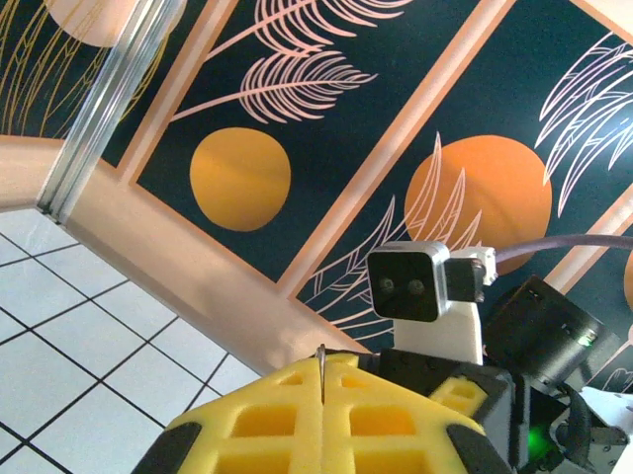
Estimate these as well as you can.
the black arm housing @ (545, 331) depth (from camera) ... 241 mm
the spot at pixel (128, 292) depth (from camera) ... 604 mm
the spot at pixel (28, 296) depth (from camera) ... 480 mm
